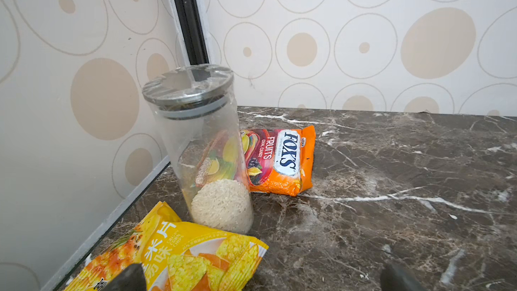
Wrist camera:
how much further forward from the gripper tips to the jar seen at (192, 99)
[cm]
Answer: 9.4 cm
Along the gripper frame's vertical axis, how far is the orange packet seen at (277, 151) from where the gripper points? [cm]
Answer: Down 6.3 cm
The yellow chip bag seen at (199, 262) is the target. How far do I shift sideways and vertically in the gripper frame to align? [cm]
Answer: Left 5.1 cm, down 7.5 cm
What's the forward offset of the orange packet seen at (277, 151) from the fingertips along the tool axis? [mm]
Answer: 210 mm
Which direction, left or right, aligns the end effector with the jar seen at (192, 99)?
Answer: Left
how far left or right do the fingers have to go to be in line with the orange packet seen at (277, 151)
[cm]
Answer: Right 1.8 cm
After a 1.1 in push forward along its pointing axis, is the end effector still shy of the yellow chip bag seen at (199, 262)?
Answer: Yep
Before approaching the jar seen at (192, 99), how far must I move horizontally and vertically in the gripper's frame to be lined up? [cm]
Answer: Left 4.8 cm, up 3.9 cm
